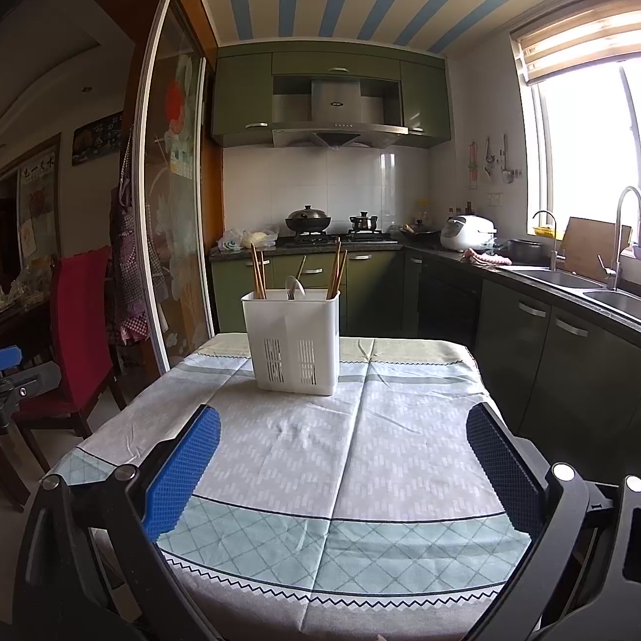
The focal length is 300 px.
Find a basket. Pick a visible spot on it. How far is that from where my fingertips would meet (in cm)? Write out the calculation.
Where the fingertips would meet: pixel (342, 409), depth ~ 12.9 cm
Basket: pixel (294, 337), depth ~ 43.8 cm
Forward = object depth - fingertip depth = 43.8 - 12.9 = 30.9 cm
Right of the fingertips ~ -6.8 cm
Down from the fingertips ~ -2.0 cm
Straight-line distance = sqrt(forward**2 + right**2 + down**2) = sqrt(30.9**2 + (-6.8)**2 + (-2.0)**2) = 31.7 cm
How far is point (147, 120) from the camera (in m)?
0.77
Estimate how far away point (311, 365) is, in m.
0.45
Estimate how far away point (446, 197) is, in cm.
211.3
